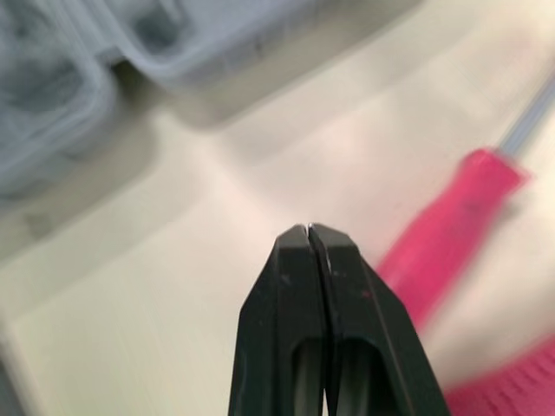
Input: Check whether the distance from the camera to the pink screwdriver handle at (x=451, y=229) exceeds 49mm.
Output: yes
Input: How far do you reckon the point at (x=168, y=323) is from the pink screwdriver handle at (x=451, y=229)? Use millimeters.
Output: Somewhere around 95mm.
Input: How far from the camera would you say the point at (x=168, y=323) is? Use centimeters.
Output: Somewhere near 11.3cm.
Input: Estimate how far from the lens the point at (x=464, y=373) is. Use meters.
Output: The point at (x=464, y=373) sits about 0.103m away.
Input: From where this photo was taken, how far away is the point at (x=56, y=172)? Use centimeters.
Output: Maybe 11.3cm.
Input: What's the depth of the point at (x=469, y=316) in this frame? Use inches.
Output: Depth: 4.2in.
